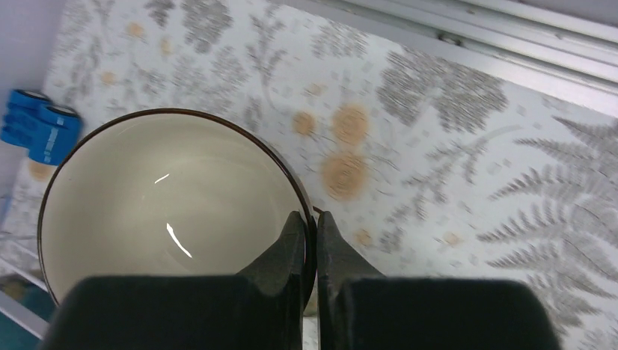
Operator: If I drew a straight line from the surface at (442, 238) to the surface at (476, 189), how long would it be in mm?
Robot: ~43 mm
Operator: Quick one: depth of the surface at (442, 238) in mm?
Robot: ~239 mm
Operator: How far away does the surface at (50, 45) sit from the point where this was shot in mm?
Robot: ~364 mm
Operator: The surface at (395, 114) or the surface at (220, 48): which one is farther away from the camera?
Robot: the surface at (220, 48)
Operator: Which is nearest the camera out of the surface at (151, 259) and the surface at (315, 145)?
Robot: the surface at (151, 259)
Operator: At what distance from the camera does the surface at (476, 189) appear in mm?
Robot: ~232 mm
Operator: How far is the surface at (220, 48) from the surface at (151, 259) in mm?
Robot: ~210 mm
